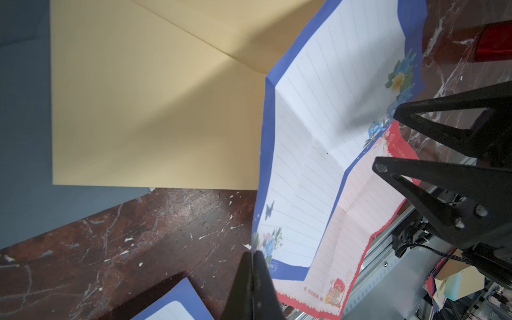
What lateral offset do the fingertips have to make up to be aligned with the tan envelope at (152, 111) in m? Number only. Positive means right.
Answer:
-0.066
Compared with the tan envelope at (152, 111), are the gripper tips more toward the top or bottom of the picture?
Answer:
bottom
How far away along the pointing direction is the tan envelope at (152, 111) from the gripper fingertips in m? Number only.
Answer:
0.054
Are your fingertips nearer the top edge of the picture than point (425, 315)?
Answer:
yes
